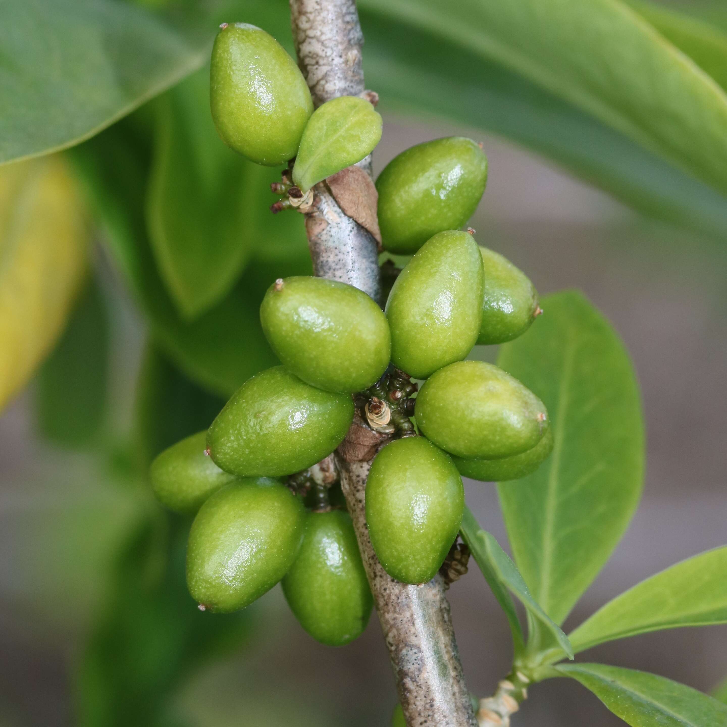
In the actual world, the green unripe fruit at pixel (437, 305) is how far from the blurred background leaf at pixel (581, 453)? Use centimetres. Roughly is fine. 3 cm
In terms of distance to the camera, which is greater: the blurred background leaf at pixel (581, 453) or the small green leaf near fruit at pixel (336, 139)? the blurred background leaf
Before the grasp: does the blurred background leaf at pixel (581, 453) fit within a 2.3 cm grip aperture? yes
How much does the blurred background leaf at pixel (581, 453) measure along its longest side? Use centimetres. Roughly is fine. 3 cm
